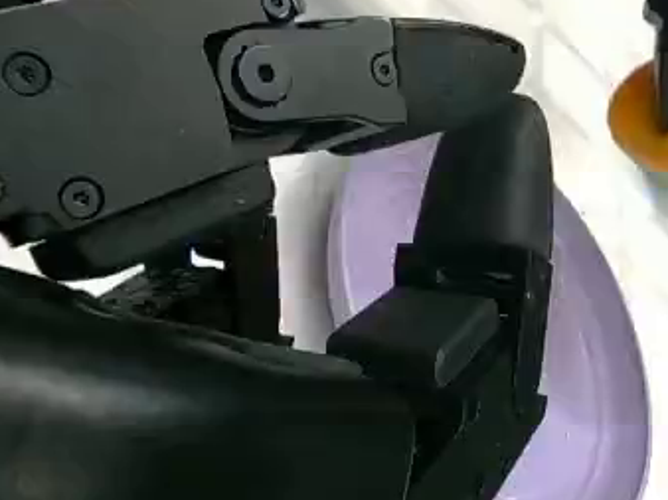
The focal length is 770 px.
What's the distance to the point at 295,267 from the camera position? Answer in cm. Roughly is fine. ~29 cm
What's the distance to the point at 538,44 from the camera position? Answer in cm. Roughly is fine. ~50 cm
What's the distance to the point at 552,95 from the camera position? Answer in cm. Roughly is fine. ~48 cm
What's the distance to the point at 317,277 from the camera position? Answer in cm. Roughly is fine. ~29 cm
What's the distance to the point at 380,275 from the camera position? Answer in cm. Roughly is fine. ~30 cm
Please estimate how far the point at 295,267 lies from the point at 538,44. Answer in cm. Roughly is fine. ~30 cm
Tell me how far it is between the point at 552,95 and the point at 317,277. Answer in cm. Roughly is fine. ~26 cm
